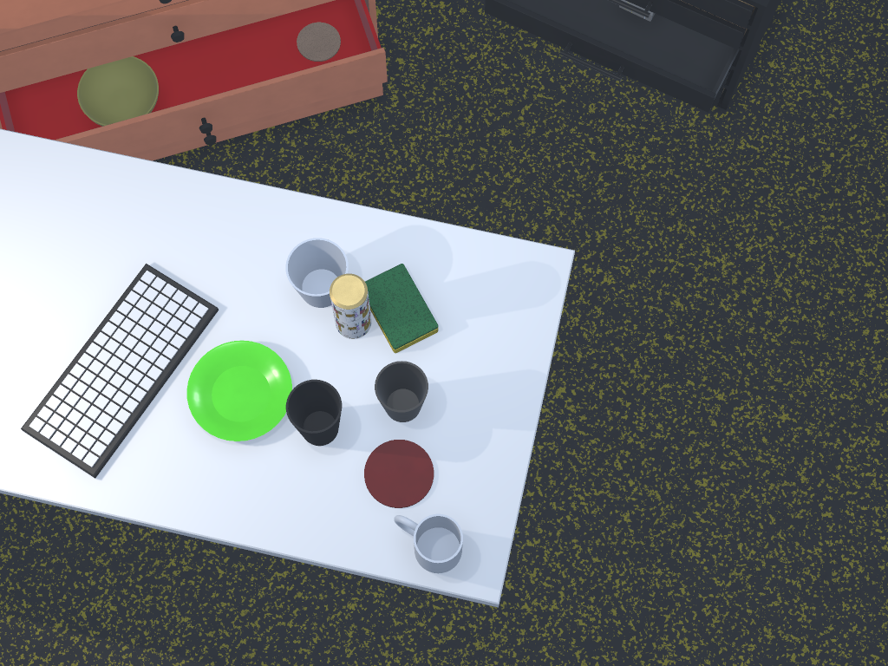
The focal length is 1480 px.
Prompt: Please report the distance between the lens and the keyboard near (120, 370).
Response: 2.13 m

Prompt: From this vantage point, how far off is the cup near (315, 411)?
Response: 2.12 m

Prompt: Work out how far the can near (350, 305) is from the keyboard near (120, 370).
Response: 0.36 m

